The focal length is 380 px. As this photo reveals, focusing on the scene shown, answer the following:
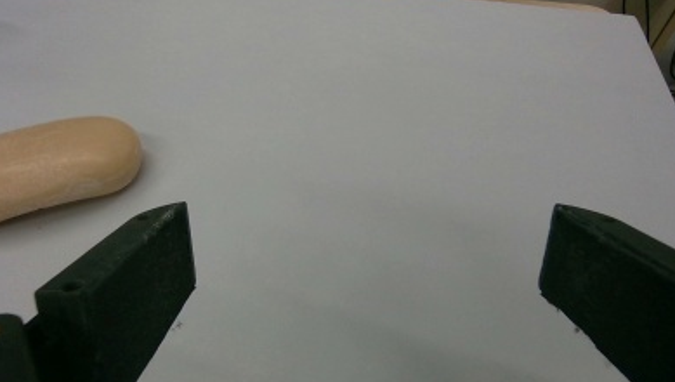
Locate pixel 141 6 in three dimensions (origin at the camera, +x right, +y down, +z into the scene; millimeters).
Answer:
(-191, -180, 362)

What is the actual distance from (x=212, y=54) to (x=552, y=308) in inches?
10.69

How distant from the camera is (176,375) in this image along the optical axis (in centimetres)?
12.7

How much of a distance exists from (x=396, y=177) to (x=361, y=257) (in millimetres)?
51

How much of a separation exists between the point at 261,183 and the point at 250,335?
0.255 ft

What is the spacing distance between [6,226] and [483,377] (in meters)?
0.214

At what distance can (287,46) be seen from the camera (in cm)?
29.2

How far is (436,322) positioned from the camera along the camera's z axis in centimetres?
13.8

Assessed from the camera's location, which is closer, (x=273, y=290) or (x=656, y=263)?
(x=656, y=263)

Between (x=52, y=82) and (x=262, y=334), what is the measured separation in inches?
9.94

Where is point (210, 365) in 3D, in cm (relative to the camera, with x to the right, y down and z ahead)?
(-4.4, 6.0, 12.9)

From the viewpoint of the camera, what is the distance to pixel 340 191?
18.4cm

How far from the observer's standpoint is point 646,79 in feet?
0.816

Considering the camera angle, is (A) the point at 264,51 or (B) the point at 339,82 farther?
(A) the point at 264,51

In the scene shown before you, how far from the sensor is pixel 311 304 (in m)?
0.144

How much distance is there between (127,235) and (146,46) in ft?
0.927

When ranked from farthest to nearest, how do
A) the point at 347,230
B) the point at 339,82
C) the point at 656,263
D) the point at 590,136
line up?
1. the point at 339,82
2. the point at 590,136
3. the point at 347,230
4. the point at 656,263

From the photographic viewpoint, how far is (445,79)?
25.3cm

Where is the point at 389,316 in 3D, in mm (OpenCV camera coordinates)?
(19, 47, 140)

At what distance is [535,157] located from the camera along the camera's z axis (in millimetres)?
198

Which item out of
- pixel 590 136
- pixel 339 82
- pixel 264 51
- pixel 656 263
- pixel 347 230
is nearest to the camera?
pixel 656 263

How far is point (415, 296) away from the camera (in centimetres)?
14.5

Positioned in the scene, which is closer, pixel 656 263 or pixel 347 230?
pixel 656 263
